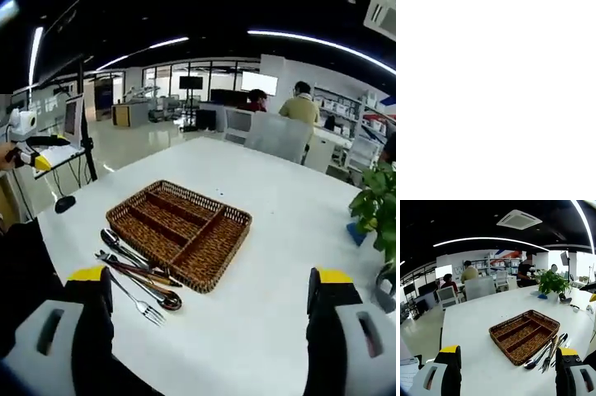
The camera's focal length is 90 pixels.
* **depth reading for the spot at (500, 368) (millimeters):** 267
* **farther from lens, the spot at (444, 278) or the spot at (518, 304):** spot at (444, 278)
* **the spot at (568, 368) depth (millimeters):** 36
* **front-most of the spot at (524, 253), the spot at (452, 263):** spot at (452, 263)
